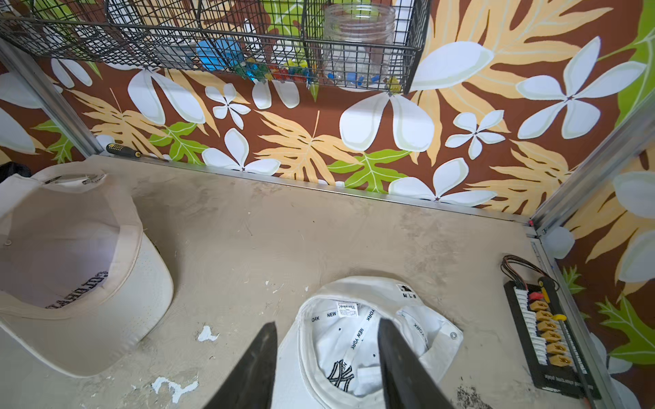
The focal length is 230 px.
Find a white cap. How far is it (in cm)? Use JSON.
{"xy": [87, 283], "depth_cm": 34.7}
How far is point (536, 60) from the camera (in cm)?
33.6
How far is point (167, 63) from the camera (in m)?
0.306
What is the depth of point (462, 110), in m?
0.406
